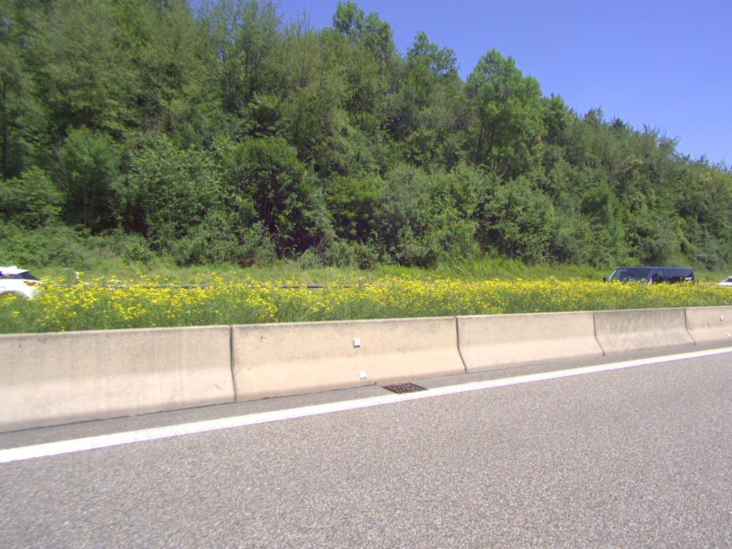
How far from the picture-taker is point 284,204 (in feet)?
120

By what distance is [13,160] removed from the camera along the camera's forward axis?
29.9 meters

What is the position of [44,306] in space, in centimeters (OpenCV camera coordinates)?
(-332, 32, 478)

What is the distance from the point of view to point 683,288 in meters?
11.5

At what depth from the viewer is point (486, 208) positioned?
43835 mm

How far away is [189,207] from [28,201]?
922 centimetres

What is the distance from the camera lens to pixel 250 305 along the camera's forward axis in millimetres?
5788

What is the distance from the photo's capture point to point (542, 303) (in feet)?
29.8

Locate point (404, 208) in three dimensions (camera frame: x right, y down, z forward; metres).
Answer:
(3.23, -5.32, 38.97)

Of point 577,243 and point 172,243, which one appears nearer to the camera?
point 172,243

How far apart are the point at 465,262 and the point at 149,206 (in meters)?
26.2

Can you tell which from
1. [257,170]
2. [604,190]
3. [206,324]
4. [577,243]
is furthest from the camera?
[604,190]

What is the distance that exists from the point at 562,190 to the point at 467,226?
30408 mm

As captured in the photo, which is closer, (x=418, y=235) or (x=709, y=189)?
(x=418, y=235)

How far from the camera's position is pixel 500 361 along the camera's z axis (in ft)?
24.8

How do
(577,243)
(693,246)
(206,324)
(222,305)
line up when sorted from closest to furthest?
(206,324), (222,305), (577,243), (693,246)

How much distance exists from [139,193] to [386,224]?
18.8 m

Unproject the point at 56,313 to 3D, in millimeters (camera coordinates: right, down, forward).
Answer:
(-3200, 389, 4778)

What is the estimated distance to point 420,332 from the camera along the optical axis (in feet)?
22.7

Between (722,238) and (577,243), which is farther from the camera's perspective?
(722,238)

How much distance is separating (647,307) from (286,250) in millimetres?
29543

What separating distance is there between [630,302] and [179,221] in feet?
94.6

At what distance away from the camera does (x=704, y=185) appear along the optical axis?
7749 cm
